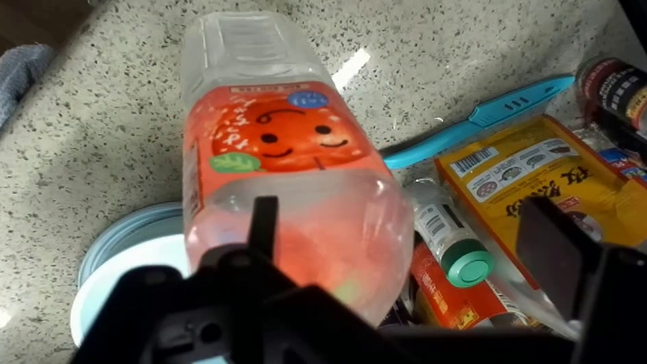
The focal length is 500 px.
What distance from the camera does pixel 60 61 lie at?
365 mm

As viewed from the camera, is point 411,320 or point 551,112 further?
point 411,320

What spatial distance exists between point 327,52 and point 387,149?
0.12 metres

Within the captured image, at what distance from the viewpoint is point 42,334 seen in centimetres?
49.4

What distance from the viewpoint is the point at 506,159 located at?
46.3 centimetres

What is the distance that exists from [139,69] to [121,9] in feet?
0.15

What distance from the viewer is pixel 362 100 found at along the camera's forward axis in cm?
44.0

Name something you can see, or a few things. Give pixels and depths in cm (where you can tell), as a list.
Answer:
- towel [1,96]: 43.5 cm
- bottle [279,138]

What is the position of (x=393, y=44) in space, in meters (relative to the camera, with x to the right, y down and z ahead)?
(0.058, -0.114, 0.418)

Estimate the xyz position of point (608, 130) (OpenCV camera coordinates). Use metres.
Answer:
(0.273, -0.049, 0.491)

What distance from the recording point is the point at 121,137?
404mm

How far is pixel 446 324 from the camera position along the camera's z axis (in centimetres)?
47.2

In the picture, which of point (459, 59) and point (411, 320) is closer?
point (459, 59)

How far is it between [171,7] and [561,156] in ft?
1.13

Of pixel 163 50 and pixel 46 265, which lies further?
pixel 46 265

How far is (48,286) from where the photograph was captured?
0.46 meters

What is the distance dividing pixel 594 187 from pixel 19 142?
1.498 feet

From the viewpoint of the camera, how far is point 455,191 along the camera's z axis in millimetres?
471
